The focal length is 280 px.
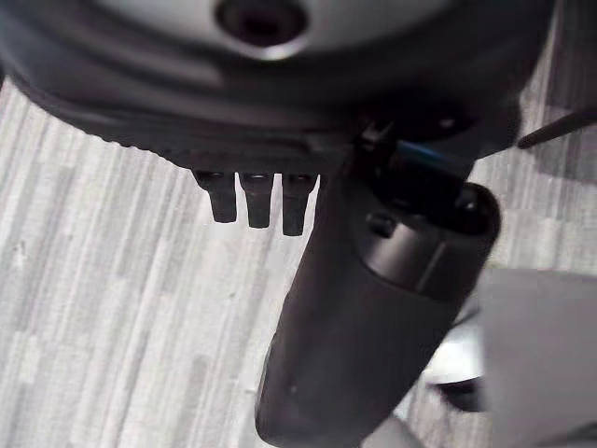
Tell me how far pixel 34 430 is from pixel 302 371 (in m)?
0.878

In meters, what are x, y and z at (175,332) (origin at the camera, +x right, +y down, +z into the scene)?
(-0.266, 0.214, 0.610)

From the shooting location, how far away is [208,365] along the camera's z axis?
601 millimetres

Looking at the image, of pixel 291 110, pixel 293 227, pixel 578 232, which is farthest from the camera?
pixel 578 232

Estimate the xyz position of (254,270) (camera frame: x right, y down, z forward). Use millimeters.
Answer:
(-96, 79, 613)

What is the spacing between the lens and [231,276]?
0.614 meters

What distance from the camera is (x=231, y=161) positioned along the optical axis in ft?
0.263

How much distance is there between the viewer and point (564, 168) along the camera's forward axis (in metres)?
0.598

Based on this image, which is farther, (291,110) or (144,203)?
(144,203)

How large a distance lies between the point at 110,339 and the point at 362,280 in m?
0.728

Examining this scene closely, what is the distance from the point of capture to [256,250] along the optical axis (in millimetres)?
617

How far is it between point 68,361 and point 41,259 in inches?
9.40

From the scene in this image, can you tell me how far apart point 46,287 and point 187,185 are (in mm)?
393

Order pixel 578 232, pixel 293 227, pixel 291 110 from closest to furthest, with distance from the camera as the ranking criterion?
pixel 291 110, pixel 293 227, pixel 578 232

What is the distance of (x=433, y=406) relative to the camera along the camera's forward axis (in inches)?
22.67

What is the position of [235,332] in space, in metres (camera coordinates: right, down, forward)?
(-0.135, 0.213, 0.604)

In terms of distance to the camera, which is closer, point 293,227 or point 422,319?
point 422,319

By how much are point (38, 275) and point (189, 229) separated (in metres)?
0.362

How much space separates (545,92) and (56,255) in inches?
45.62

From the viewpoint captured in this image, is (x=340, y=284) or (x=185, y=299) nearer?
(x=340, y=284)

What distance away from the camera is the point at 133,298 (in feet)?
2.032

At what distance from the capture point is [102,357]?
61.2cm

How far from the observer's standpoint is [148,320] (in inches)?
24.18
